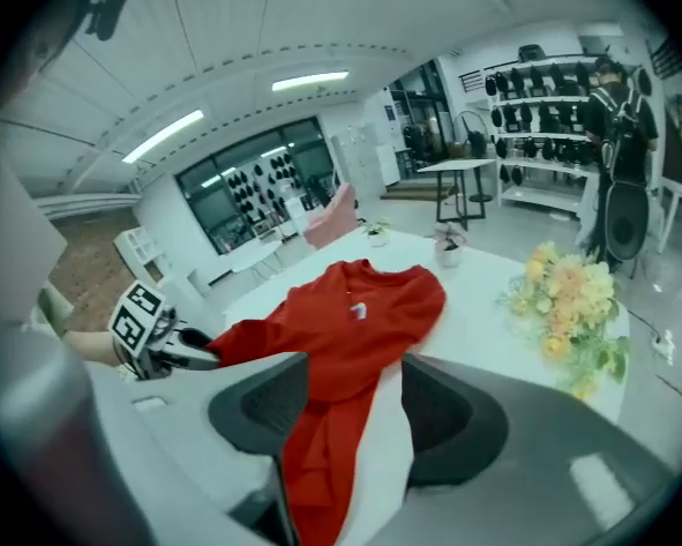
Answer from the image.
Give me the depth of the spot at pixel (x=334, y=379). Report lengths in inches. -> 9 inches
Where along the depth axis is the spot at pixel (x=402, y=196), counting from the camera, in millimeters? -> 3643 millimeters
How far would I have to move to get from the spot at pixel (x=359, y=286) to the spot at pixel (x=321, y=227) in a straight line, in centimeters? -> 160 centimeters
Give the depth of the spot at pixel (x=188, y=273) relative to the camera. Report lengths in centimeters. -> 317 centimeters
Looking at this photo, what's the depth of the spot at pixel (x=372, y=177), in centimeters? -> 394 centimeters
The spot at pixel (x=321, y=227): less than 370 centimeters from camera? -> yes
